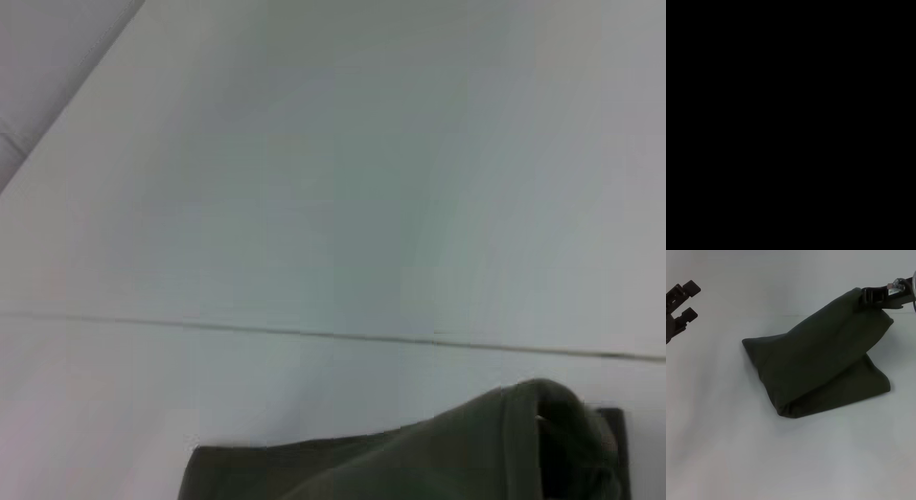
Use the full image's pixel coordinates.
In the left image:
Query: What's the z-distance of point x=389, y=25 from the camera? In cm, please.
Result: The camera is 65.3 centimeters from point x=389, y=25.
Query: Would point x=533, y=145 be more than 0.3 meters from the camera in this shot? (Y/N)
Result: Y
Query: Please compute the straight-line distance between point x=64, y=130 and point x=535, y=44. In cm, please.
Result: Approximately 57.8 centimeters.
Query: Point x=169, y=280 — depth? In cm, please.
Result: It's 53.8 centimeters away.
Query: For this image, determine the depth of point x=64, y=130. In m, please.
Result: Somewhere near 0.810 meters.
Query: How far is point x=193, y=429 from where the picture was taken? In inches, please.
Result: I'd estimate 16.8 inches.
